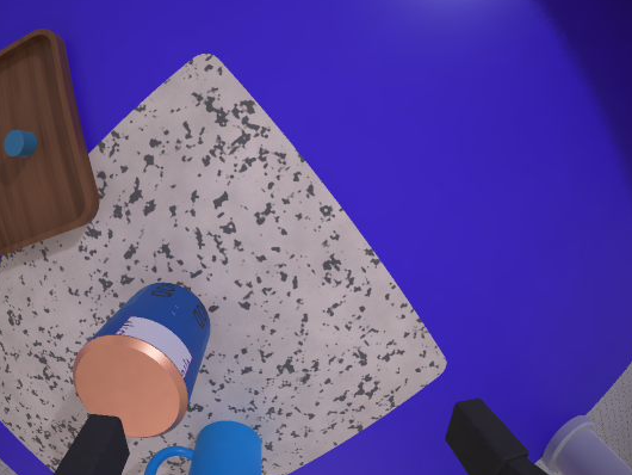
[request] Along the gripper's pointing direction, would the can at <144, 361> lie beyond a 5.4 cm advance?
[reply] Yes.
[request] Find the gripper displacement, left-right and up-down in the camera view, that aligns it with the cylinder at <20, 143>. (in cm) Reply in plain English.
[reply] Adjust 20 cm to the left and 11 cm up.
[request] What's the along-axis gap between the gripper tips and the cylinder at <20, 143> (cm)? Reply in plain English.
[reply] About 18 cm, forward only.
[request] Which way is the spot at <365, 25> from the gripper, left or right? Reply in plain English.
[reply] Right, I think.
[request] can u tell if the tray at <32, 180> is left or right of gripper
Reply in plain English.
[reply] Left, as far as I can tell.
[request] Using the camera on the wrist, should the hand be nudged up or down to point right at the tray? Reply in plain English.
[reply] Up, in its own frame.
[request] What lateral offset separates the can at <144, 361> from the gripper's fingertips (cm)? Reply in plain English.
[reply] Roughly 7 cm to the left.
